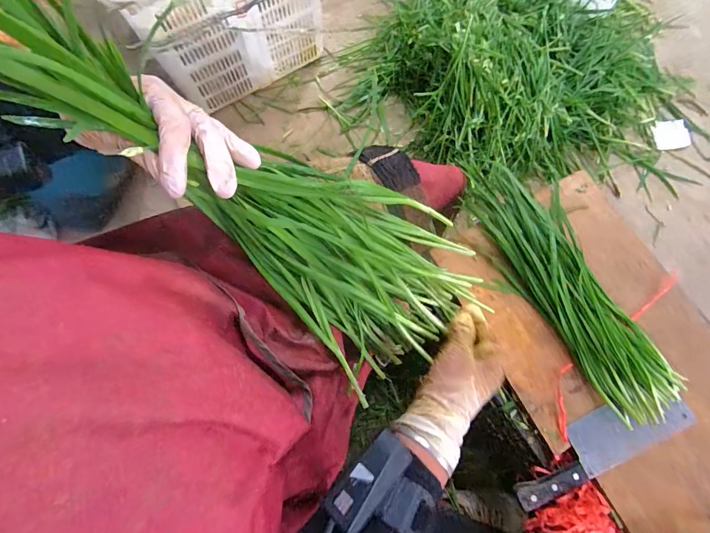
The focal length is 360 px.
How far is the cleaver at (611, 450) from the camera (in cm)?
49.4
